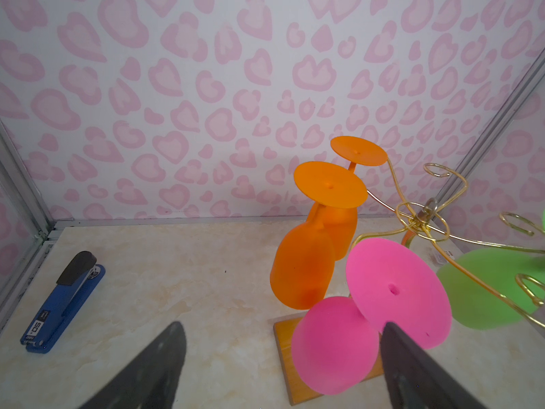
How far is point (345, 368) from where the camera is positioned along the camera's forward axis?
0.686 feet

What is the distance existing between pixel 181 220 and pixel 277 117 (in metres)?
0.359

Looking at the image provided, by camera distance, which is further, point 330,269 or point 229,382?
point 229,382

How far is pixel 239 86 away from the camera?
0.482 meters

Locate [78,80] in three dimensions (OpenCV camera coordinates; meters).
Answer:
(-0.346, -0.208, 0.422)

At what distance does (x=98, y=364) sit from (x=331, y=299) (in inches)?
15.37

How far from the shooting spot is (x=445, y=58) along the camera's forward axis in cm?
53.1

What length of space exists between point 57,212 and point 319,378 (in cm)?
67.4

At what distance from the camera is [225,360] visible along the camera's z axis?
0.401 m

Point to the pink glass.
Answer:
[397,286]

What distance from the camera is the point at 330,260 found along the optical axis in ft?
0.894

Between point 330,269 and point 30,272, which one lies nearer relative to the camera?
point 330,269

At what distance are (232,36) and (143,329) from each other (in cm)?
52.6

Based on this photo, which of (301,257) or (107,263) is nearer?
(301,257)

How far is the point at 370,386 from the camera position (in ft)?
1.328

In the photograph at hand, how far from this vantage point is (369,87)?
0.539m

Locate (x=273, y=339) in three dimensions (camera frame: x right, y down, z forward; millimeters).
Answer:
(3, 241, 438)

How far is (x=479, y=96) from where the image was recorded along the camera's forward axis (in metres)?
0.607
